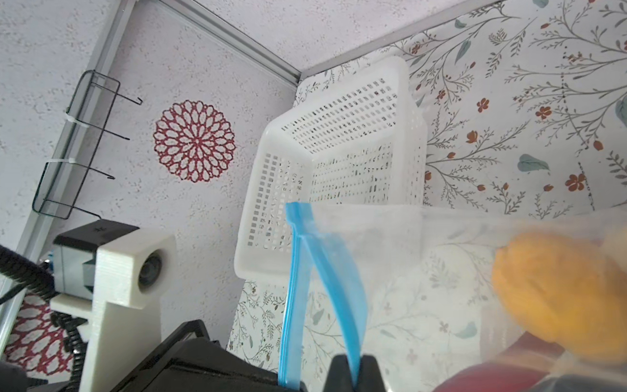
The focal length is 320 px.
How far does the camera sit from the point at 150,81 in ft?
2.331

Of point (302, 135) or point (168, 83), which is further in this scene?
point (168, 83)

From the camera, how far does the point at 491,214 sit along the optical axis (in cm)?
33.1

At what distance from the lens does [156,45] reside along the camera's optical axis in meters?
0.714

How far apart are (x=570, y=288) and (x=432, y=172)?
0.817ft

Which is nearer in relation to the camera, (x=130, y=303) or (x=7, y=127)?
(x=130, y=303)

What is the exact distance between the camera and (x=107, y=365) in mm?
186

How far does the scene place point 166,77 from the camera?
0.727 metres

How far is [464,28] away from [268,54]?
0.515m

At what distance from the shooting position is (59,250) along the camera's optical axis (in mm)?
178

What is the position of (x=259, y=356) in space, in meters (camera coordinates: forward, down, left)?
(0.629, 0.280, 0.096)

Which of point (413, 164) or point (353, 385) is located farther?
point (413, 164)

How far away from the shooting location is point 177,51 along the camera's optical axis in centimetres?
73.6

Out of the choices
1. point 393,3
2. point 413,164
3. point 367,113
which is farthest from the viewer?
point 393,3

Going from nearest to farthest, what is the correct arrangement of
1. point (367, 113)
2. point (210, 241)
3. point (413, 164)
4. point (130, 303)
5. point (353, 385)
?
point (353, 385)
point (130, 303)
point (413, 164)
point (367, 113)
point (210, 241)

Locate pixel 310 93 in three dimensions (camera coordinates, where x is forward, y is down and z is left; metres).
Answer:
(0.752, -0.224, 0.002)

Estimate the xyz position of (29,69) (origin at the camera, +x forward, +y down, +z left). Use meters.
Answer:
(0.616, -0.204, 0.478)

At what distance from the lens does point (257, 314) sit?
676 millimetres

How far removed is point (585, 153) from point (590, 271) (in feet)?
0.518

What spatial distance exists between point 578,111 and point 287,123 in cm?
42.5

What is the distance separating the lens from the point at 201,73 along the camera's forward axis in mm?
763

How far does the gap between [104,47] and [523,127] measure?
0.715 metres

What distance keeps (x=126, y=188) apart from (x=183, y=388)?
2.000 ft
